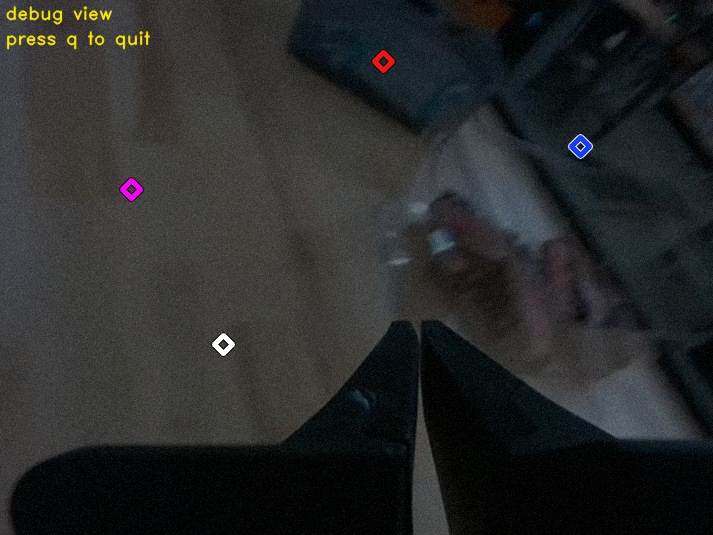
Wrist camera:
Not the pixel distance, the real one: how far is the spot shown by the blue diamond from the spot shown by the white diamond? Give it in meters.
3.502
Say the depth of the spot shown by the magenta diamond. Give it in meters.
0.279
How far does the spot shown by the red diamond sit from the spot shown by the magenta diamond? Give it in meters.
0.262
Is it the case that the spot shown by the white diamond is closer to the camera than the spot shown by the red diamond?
yes
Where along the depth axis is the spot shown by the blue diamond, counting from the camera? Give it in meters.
3.240
